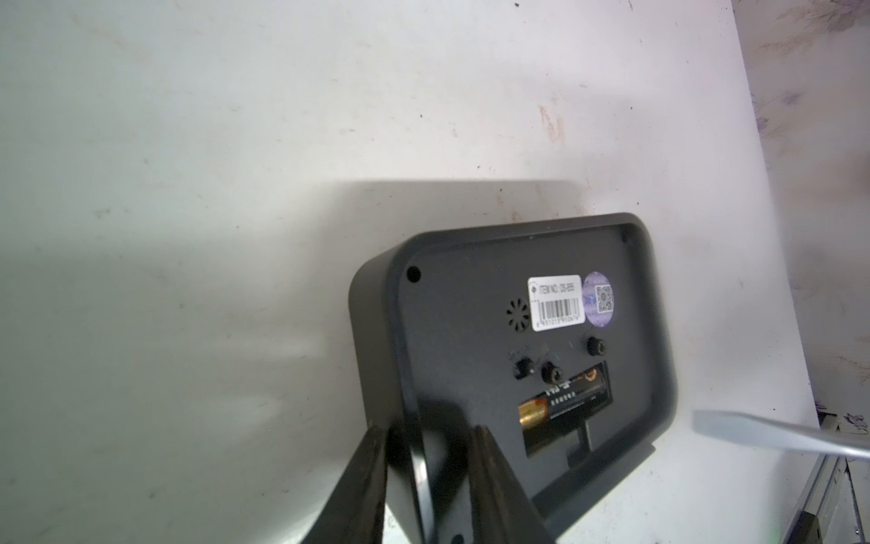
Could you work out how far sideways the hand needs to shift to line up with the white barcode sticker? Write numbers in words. right: five centimetres
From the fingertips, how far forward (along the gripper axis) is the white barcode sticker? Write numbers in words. four centimetres
